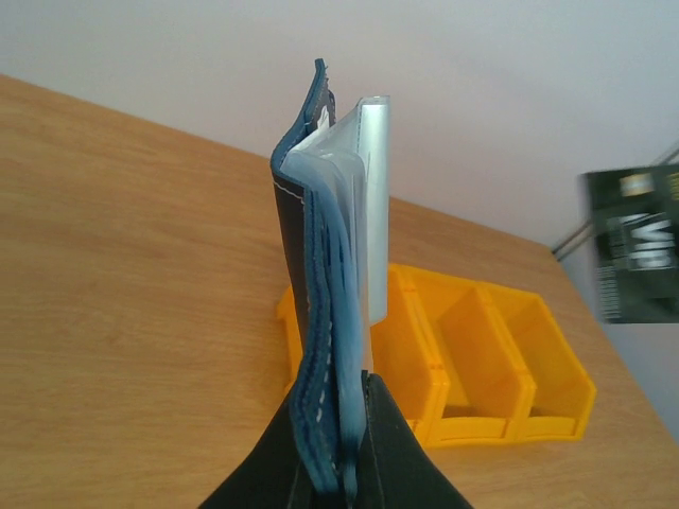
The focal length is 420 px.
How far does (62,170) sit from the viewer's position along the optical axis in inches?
16.75

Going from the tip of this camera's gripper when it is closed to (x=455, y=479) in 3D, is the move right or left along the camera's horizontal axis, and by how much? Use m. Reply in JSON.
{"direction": "right", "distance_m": 0.117}

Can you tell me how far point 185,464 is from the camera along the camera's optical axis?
0.304m

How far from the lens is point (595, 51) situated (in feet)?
1.895

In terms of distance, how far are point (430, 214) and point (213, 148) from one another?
382 millimetres

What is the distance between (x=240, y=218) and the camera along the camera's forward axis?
0.503 m

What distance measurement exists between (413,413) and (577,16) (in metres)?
0.539

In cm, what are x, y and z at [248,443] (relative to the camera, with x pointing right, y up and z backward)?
(-7.1, -15.6, -33.6)

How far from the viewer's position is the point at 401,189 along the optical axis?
710 millimetres

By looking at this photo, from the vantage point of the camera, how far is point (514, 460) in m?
0.455

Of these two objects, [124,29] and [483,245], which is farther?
[483,245]

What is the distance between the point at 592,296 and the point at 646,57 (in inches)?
17.43

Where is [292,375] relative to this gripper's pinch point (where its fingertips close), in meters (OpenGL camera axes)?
(-0.042, -0.084, -0.296)

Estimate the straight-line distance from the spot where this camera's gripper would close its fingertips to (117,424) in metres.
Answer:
0.277

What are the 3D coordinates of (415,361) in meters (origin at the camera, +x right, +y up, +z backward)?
(0.074, -0.103, -0.390)

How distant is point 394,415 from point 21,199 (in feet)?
1.445

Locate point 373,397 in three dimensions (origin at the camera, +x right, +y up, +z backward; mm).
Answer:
(7, -28, -79)

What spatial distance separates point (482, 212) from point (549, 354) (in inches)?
13.10

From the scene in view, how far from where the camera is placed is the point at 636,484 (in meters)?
0.525

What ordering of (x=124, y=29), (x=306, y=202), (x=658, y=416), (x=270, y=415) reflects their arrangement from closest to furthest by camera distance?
(x=306, y=202) → (x=270, y=415) → (x=124, y=29) → (x=658, y=416)

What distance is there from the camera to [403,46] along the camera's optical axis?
52.7cm

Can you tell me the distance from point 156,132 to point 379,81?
30.1 centimetres

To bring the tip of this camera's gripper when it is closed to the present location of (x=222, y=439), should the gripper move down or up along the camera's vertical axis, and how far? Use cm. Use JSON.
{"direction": "down", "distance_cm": 11.6}

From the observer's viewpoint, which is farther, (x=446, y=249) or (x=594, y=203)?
(x=446, y=249)

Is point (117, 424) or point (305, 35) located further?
point (305, 35)

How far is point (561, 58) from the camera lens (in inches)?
22.73

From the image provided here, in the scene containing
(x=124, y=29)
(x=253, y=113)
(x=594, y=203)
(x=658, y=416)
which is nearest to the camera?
(x=594, y=203)
